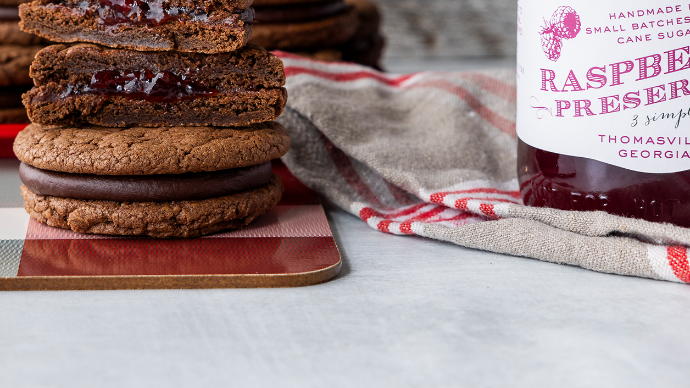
What's the spatial distance between the white jar label at (654,56) and the stack of chocolate cookies at (148,99)?
A) 5.8 inches B) 2.8 inches C) 12.2 inches D) 1.3 inches
A) 5.8 inches

Let me know the length of the chocolate sandwich cookie at (149,148).
A) 6.7 inches B) 3.1 inches
B) 3.1 inches

